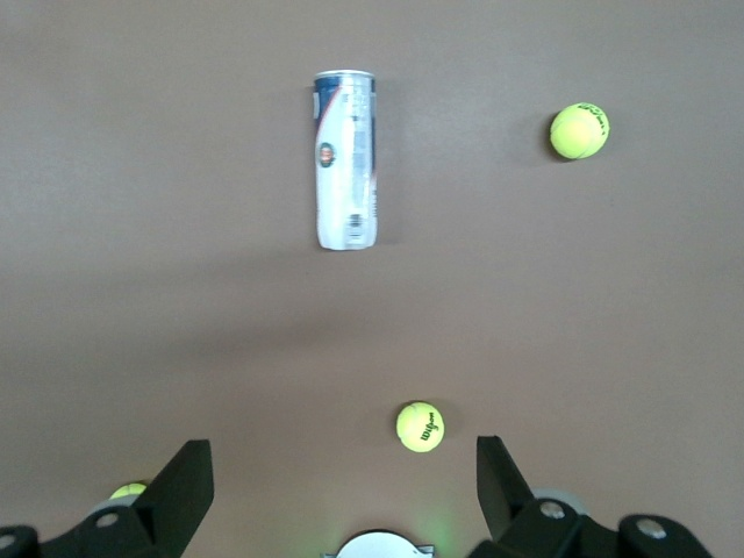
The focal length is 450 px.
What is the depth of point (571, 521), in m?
0.100
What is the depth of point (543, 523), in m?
0.100
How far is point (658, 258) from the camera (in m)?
0.632
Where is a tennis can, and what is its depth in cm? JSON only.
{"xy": [345, 159], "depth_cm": 53.8}
